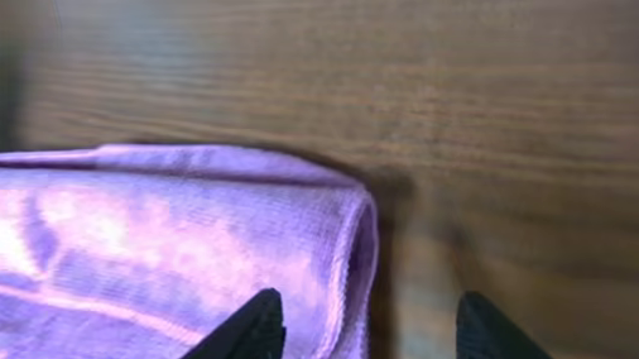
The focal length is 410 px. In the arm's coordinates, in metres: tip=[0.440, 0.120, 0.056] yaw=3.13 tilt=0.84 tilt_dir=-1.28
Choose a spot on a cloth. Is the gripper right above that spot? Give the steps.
Cloth: pixel (131, 237)
Spot straight below the gripper: (420, 325)
Error right in the picture ≈ -0.118 m
Error up in the picture ≈ 0.035 m
Picture right, in the arm's axes = (cos(yaw), sin(yaw)) = (cos(3.13), sin(3.13)) = (-1.000, 0.012)
Picture up, in the arm's axes = (-sin(yaw), cos(yaw)) = (-0.012, -1.000)
Move = error right · picture right + error up · picture up = -0.118 · (-1.000, 0.012) + 0.035 · (-0.012, -1.000) = (0.118, -0.036) m
Target = tip + move = (0.440, 0.120) + (0.118, -0.036) = (0.558, 0.084) m
Distance to move = √(0.118² + (-0.036)²) = 0.123 m
Lined up (within 0.02 m)? 0.123 ≥ 0.02, so no
